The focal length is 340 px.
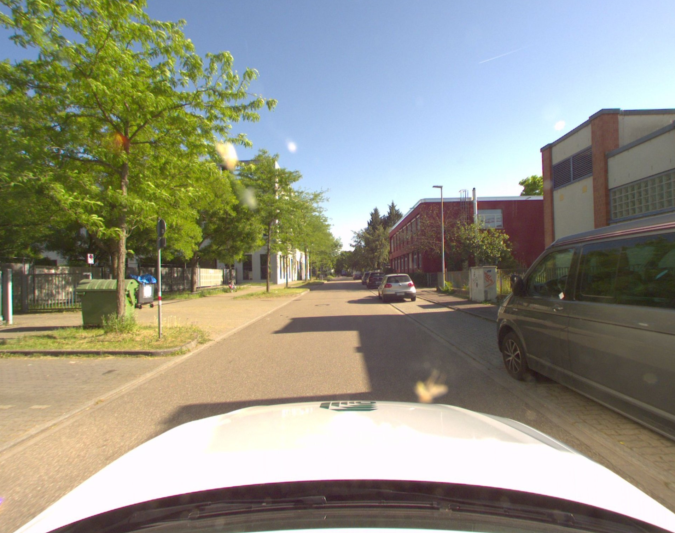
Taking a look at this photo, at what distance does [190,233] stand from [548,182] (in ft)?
51.4

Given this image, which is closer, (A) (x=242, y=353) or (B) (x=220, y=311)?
(A) (x=242, y=353)

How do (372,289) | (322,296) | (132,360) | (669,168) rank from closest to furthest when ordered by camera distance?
(132,360), (669,168), (322,296), (372,289)

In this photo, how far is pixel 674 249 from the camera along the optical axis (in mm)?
2482

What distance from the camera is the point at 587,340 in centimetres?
328

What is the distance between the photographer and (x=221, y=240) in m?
26.5

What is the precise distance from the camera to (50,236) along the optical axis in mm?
24561

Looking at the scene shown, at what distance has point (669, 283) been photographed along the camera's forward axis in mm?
2442

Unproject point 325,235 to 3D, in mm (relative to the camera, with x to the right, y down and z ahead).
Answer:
(-2116, -5177, 59002)

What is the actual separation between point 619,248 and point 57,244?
29.7 m

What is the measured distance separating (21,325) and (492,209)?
118 feet

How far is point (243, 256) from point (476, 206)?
2265 cm

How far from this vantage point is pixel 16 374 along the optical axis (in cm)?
570

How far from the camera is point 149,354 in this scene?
6.85 m

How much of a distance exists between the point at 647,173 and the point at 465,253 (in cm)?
2225

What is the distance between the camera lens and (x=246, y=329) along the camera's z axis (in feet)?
33.5

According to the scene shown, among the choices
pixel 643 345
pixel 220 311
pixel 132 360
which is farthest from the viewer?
pixel 220 311

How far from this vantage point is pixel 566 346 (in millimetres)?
3566

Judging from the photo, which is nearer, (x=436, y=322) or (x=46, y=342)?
(x=46, y=342)

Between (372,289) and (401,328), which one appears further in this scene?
(372,289)

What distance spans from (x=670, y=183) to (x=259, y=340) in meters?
10.9

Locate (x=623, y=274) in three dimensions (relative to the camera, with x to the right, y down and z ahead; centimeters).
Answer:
(245, 7, 289)

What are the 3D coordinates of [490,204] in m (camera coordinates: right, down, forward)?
(15.51, -6.15, 34.68)
